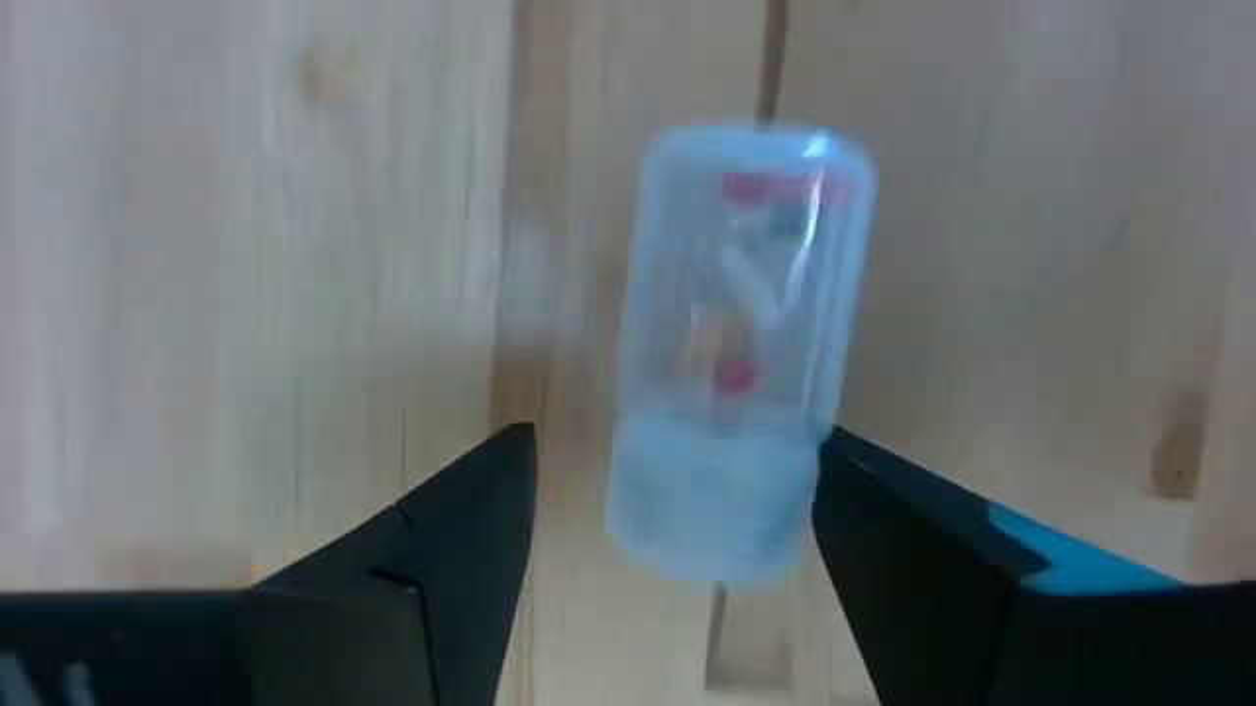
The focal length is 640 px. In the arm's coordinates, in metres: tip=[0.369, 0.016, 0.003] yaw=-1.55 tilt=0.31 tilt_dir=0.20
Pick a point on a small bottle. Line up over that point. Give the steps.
Small bottle: at (756, 193)
Spot straight below the gripper: (688, 460)
Error right in the picture ≈ 0.011 m
Error up in the picture ≈ 0.046 m
Picture right, in the arm's axes = (cos(yaw), sin(yaw)) = (cos(-1.55), sin(-1.55)) = (0.021, -1.000)
Picture up, in the arm's axes = (-sin(yaw), cos(yaw)) = (1.000, 0.021)
Move = error right · picture right + error up · picture up = 0.011 · (0.021, -1.000) + 0.046 · (1.000, 0.021) = (0.046, -0.010) m
Goal = tip + move = (0.369, 0.016) + (0.046, -0.010) = (0.415, 0.006) m
Distance to move = √(0.046² + (-0.010)²) = 0.047 m
Lined up already (within 0.02 m)? 0.047 ≥ 0.02, so no
